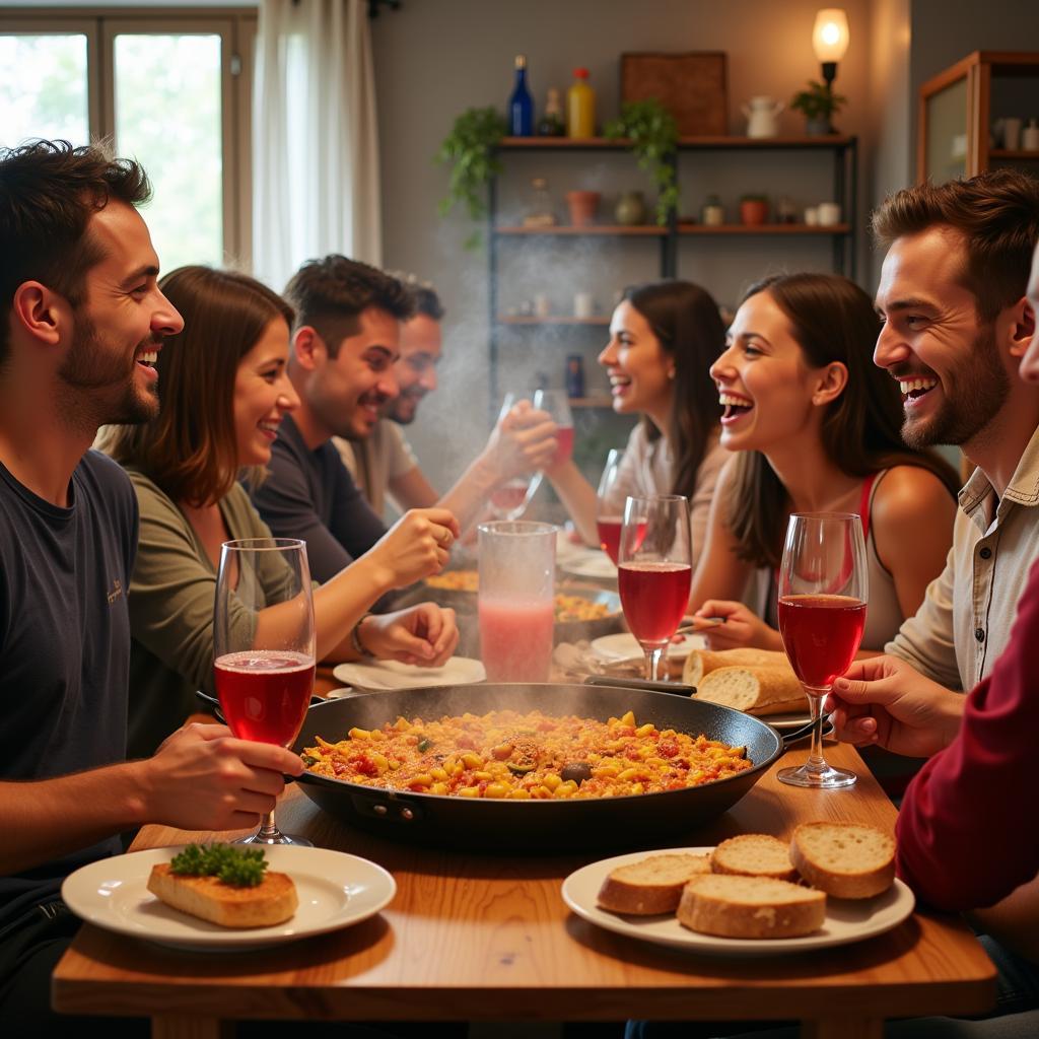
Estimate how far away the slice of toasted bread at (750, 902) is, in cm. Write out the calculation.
Opposite edges: (679, 903), (825, 914)
Actual size ≈ 10.9 cm
Size in pixels = sqrt((825 - 679)^2 + (914 - 903)^2) = 146 px
Focal length ≈ 1280 px
Depth = focal length * actual size / size in pixels = 1280 * 10.9 / 146 = 95.6 cm
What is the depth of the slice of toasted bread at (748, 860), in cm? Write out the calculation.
Opposite edges: (710, 857), (794, 866)
Actual size ≈ 7.0 cm
Size in pixels = sqrt((794 - 710)^2 + (866 - 857)^2) = 84 px
Depth = focal length * actual size / size in pixels = 1280 * 7.0 / 84 = 106.7 cm
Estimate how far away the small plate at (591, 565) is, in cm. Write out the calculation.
Opposite edges: (557, 561), (616, 568)
Actual size ≈ 15.0 cm
Size in pixels = sqrt((616 - 557)^2 + (568 - 561)^2) = 59 px
Depth = focal length * actual size / size in pixels = 1280 * 15.0 / 59 = 325.4 cm
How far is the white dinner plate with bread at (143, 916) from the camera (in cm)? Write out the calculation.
Opposite edges: (62, 897), (394, 897)
Actual size ≈ 26.2 cm
Size in pixels = 394 - 62 = 332 px
Depth = focal length * actual size / size in pixels = 1280 * 26.2 / 332 = 101.0 cm
